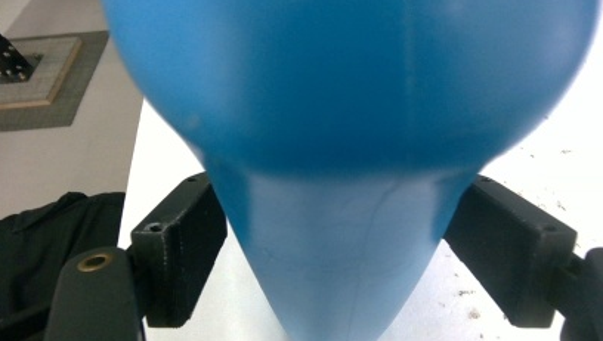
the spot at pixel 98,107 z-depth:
1.183m
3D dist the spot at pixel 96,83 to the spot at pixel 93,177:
0.477m
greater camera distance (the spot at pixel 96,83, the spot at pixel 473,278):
the spot at pixel 96,83
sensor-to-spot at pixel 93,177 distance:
0.999m
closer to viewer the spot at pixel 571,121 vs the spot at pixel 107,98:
the spot at pixel 571,121
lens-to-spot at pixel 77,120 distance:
1.147m
